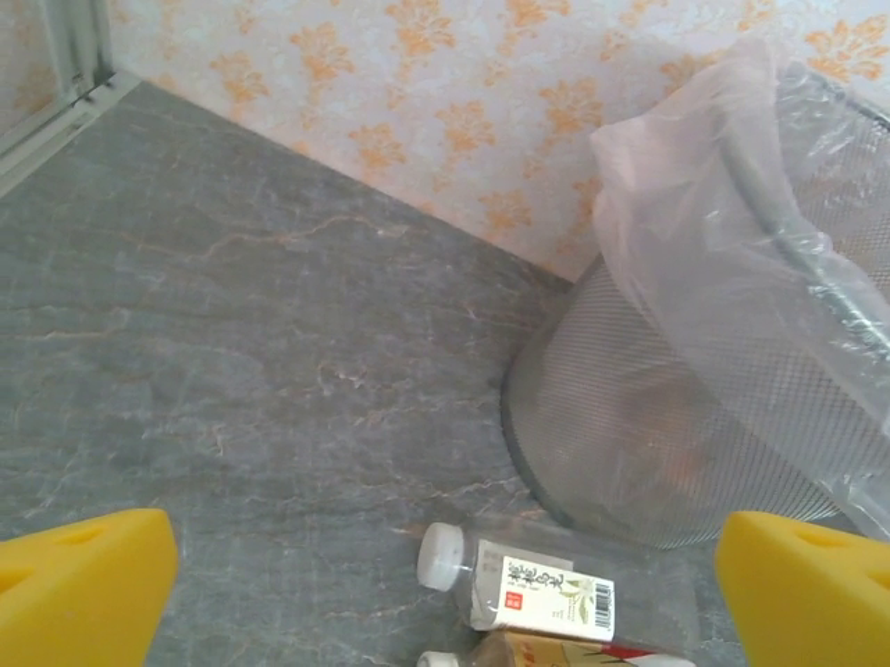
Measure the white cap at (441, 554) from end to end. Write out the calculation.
True size ≈ 4.0 cm
Edges: (433, 588), (449, 524)
Size in the image = √((449 − 433)² + (588 − 524)²) = 66 px
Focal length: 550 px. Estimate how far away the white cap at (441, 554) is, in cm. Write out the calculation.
Depth = focal length × true size ÷ size in the image = 550 × 4.0 ÷ 66 = 33.3 cm
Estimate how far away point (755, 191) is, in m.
0.22
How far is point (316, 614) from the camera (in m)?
0.33
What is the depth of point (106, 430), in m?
0.34
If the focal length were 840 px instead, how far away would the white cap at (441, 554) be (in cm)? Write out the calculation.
Depth = focal length × true size ÷ size in the image = 840 × 4.0 ÷ 66 = 50.9 cm
